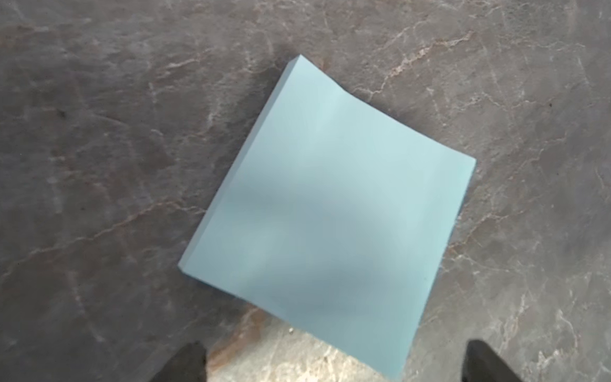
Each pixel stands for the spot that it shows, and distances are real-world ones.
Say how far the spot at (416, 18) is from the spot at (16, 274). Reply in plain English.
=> Going straight from the spot at (416, 18) to the spot at (16, 274) covers 17 cm.
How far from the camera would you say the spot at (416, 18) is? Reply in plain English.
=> The depth of the spot at (416, 18) is 15 cm.
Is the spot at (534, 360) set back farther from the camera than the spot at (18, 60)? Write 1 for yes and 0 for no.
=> 1
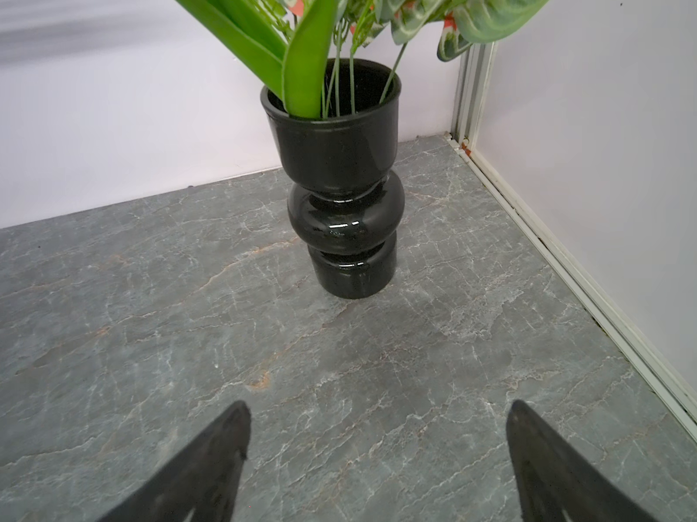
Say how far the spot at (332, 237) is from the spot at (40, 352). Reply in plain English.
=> Going straight from the spot at (332, 237) to the spot at (40, 352) covers 31 cm.
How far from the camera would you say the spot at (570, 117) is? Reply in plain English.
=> The depth of the spot at (570, 117) is 28 cm.
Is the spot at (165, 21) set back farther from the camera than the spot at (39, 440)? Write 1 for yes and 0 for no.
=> 1
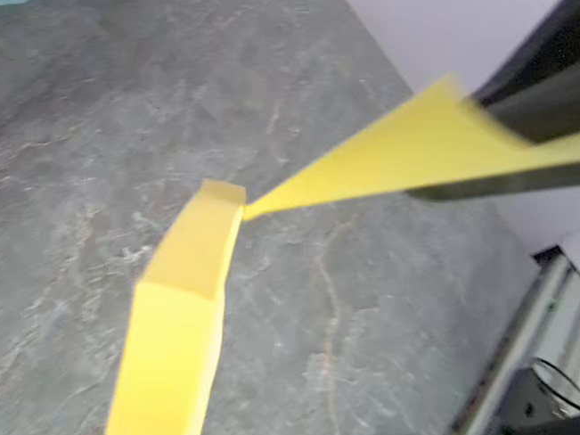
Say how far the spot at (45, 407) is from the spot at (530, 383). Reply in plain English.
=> Going straight from the spot at (45, 407) to the spot at (530, 383) covers 41 cm.
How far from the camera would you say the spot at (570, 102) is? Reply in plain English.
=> The depth of the spot at (570, 102) is 11 cm.
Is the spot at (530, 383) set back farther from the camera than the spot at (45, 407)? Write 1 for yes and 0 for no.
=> 1
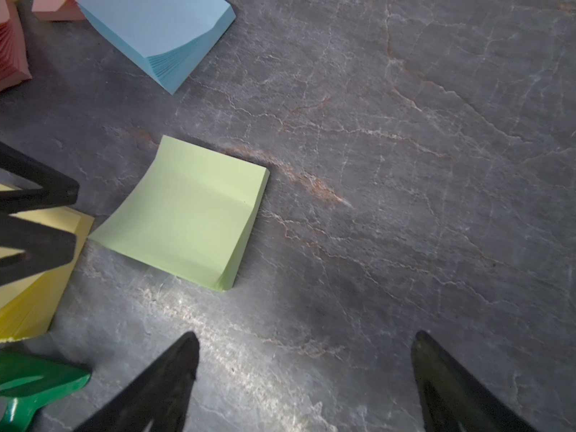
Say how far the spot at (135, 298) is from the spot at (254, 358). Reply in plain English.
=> Going straight from the spot at (135, 298) to the spot at (254, 358) covers 9 cm.
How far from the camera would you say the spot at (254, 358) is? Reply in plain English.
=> The depth of the spot at (254, 358) is 15 cm.
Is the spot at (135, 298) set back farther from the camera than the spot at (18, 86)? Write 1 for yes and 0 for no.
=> 0
